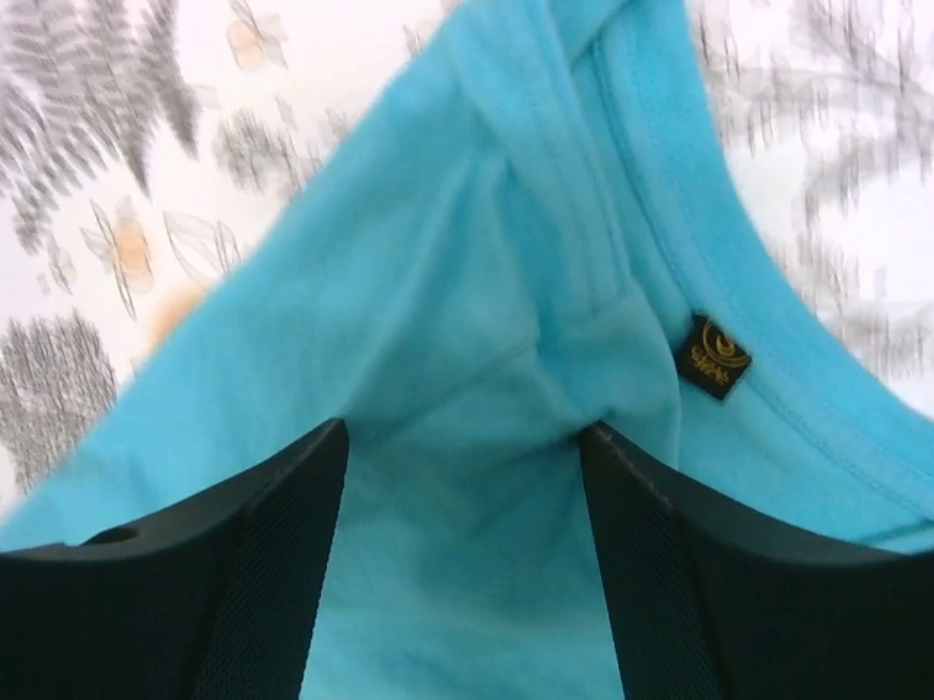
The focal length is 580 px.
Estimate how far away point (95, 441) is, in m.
0.176
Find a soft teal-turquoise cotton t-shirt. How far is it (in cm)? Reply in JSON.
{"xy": [482, 285], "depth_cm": 14.3}
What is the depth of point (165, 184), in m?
0.165
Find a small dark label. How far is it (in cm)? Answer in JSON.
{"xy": [711, 360], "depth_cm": 14.1}
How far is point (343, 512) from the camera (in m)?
0.156
